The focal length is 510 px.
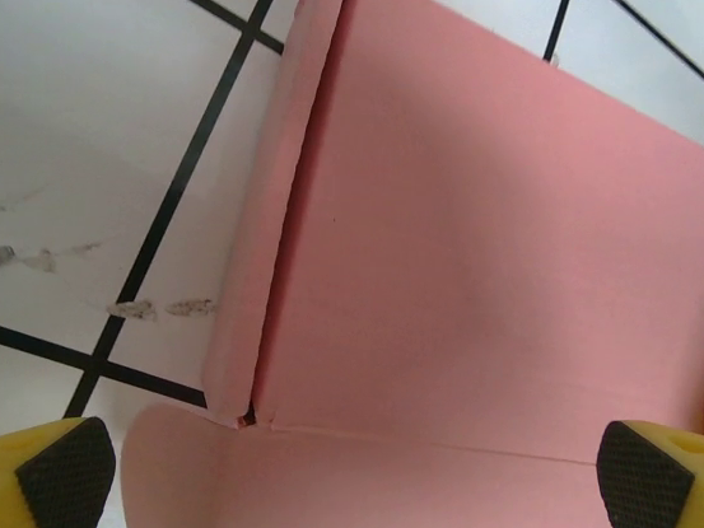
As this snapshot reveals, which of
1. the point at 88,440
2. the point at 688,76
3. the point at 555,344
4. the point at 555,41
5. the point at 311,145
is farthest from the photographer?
the point at 688,76

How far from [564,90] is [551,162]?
0.070 ft

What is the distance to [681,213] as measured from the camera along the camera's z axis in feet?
0.53

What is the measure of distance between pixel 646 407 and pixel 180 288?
0.475 feet

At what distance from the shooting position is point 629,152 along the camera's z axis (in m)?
0.15

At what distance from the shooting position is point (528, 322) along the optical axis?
138 mm

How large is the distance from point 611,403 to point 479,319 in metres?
0.06

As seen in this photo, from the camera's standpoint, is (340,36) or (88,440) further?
(340,36)

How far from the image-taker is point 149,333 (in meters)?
0.13

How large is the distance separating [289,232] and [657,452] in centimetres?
7.8

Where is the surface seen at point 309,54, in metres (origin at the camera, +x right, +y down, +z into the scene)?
(-0.010, -0.048, 0.115)

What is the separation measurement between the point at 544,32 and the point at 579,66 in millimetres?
21

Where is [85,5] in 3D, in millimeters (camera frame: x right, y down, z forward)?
(-67, -65, 125)

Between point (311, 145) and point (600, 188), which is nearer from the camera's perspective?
point (311, 145)

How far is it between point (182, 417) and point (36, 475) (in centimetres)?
5.9

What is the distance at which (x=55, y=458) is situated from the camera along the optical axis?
0.257ft

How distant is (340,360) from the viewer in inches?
4.54

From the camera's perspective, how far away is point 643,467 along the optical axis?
0.08 metres

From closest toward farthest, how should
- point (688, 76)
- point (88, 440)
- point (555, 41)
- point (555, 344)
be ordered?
point (88, 440) → point (555, 344) → point (555, 41) → point (688, 76)

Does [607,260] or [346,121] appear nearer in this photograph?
[346,121]

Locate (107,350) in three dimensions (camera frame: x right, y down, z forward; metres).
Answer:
(-0.061, 0.022, 0.125)

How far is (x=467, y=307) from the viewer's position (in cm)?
13.0

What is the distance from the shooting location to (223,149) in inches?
5.45
